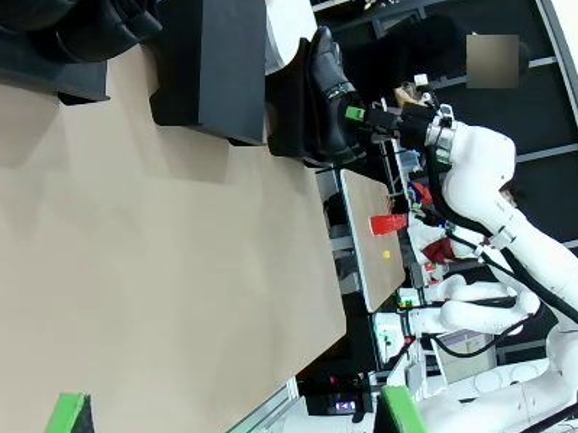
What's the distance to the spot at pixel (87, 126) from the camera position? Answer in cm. Depth: 55.2 centimeters.
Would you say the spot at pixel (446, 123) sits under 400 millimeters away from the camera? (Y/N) N
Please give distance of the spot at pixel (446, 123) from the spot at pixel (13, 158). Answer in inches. Best guess: 30.4 inches.
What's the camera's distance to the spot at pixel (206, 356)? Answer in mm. I'd estimate 685 millimeters.
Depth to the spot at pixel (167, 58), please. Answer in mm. It's 640 millimeters away.
